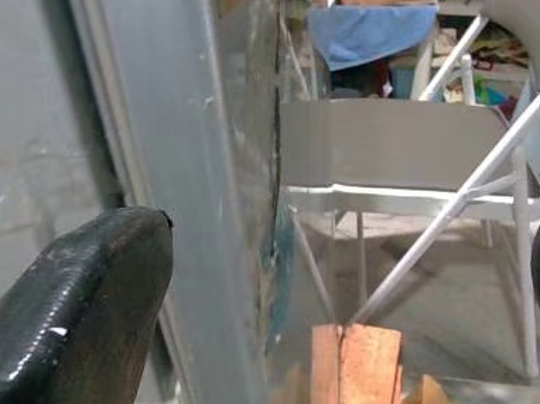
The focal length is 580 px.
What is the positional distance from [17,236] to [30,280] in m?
0.133

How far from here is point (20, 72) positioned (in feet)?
0.551

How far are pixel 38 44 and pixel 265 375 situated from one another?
15.7 centimetres

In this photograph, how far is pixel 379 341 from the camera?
0.861m

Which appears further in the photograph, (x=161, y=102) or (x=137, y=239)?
(x=161, y=102)

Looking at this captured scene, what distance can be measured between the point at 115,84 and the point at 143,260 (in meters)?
0.092

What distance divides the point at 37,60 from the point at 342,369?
0.732 m

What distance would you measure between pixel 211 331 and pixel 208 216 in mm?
51

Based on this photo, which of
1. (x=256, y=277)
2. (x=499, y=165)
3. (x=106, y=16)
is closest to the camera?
(x=106, y=16)

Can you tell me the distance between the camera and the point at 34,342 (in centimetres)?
6.4

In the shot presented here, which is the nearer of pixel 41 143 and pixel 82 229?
pixel 82 229

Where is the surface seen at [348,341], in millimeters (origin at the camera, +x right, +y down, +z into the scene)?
(119, 210, 864)

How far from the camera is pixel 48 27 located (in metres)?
0.162

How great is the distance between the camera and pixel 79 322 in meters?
0.068

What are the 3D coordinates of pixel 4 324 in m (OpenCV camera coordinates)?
(-0.029, 0.014, 0.067)

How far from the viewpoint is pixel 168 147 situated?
7.11 inches

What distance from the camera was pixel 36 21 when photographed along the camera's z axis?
0.161 meters

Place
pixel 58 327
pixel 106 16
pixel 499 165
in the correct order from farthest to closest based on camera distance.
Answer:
pixel 499 165 > pixel 106 16 > pixel 58 327

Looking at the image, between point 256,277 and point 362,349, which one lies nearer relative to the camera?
point 256,277

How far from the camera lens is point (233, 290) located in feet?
0.702

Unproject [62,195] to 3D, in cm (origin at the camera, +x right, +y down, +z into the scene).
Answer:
(-6.4, -0.2, 18.7)

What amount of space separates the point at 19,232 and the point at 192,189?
0.058 meters

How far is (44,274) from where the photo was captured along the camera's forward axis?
73 millimetres
